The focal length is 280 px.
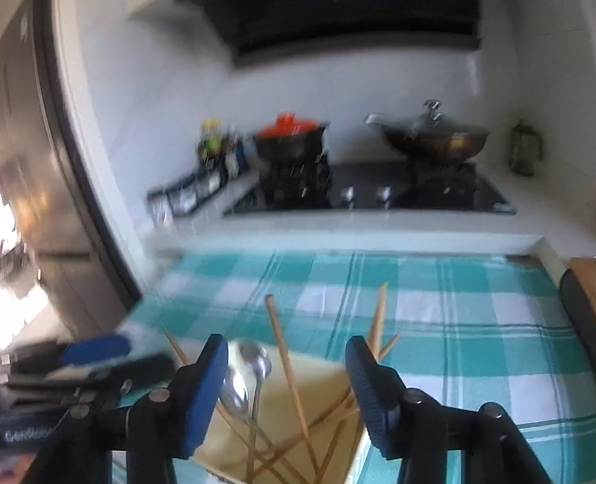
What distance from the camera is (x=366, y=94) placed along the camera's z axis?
913 mm

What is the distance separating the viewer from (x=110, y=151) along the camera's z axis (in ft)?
2.05

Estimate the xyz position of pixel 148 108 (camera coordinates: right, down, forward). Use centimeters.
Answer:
(-47.3, -44.6, 75.4)

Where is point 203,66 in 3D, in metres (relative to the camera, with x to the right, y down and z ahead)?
(-0.384, -0.752, 0.982)

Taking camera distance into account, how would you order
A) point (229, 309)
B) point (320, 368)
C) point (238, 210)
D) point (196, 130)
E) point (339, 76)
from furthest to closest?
point (196, 130) → point (339, 76) → point (238, 210) → point (229, 309) → point (320, 368)

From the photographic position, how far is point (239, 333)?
447 millimetres

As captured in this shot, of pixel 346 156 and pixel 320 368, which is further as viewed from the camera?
pixel 346 156

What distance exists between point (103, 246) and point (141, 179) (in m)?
0.24

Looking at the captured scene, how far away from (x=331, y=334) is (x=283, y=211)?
374 mm

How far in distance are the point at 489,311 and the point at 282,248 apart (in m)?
0.44

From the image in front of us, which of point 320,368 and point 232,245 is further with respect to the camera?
point 232,245

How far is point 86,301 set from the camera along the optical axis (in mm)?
991

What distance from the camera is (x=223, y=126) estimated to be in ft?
3.60

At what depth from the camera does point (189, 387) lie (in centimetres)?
7.5

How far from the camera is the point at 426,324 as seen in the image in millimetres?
394

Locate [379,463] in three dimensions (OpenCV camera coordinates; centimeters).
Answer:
(9.3, 23.7, 22.9)

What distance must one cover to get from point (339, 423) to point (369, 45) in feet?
3.45

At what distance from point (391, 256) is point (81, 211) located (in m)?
0.85

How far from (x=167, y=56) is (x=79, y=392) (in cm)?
110.0

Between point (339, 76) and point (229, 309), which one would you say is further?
point (339, 76)

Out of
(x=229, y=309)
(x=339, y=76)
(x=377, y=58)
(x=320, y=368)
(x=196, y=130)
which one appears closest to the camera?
(x=320, y=368)

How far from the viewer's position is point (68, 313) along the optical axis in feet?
3.97

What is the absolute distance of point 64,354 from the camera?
5.27 inches
